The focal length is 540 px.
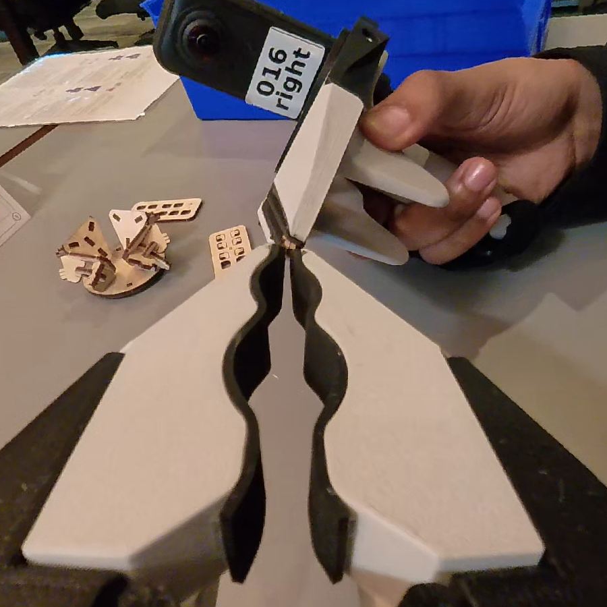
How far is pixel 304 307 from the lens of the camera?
0.13m

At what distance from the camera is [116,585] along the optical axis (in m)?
0.06

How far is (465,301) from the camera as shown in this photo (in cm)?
27.5

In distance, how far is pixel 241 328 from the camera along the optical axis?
102 mm

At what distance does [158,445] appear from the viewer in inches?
3.07

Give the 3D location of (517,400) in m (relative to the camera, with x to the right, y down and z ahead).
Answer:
(0.089, 0.041, 0.227)

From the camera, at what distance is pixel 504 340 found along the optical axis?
9.92 inches

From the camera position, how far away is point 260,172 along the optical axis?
41.0 cm

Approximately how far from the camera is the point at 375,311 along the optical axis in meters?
0.11

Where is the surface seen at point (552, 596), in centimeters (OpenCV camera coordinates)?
(2.8, 3.3, 6.1)

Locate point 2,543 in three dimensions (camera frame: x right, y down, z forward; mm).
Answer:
(-36, 29, 65)

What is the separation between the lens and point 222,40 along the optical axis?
0.26m
